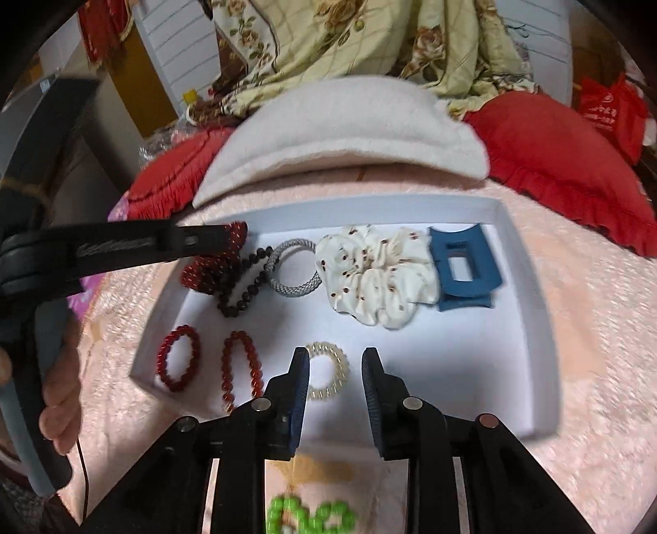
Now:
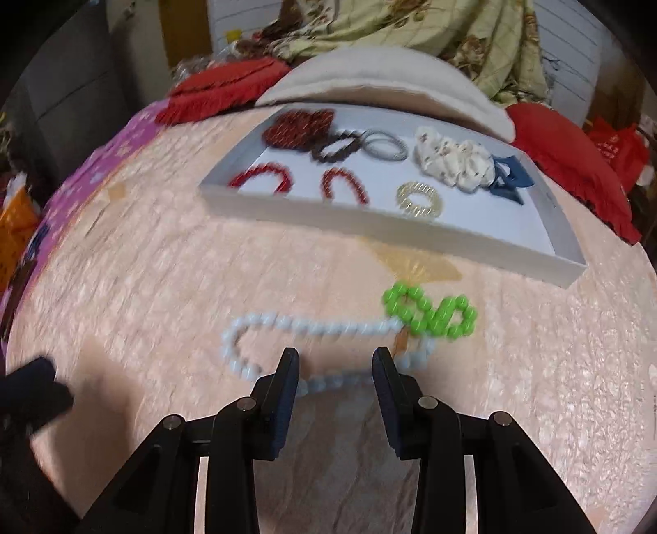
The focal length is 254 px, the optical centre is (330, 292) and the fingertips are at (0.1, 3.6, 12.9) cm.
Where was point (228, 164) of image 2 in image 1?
[154, 325]
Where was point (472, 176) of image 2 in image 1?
[396, 311]
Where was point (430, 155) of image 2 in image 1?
[335, 289]
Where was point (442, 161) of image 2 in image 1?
[354, 292]
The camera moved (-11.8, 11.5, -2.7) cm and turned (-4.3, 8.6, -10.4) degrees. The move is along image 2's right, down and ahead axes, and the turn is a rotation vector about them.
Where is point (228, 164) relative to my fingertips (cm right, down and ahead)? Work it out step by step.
Same point in image 1: (154, 325)
Lens distortion: too large to triangulate
Depth ≈ 20.3 cm
Right of the camera ≈ -9.7 cm
Down from the camera ≈ -12.0 cm
Offset = (right, down, depth) − fingertips = (-9.7, -12.0, 20.3) − (0.1, 3.6, 12.9) = (-9.8, -15.6, 7.4) cm
Is that point where the fingertips would close? no
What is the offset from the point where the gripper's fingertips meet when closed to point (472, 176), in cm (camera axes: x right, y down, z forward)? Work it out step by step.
Same point in image 1: (396, 311)
Lens distortion: too large to triangulate
Depth ≈ 19.4 cm
Right of the camera ≈ 13.3 cm
Down from the camera ≈ -10.9 cm
Offset = (right, down, depth) − fingertips = (13.3, -10.9, 19.4) − (0.1, 3.6, 12.9) = (13.2, -14.5, 6.5) cm
Is that point where the fingertips would close? no
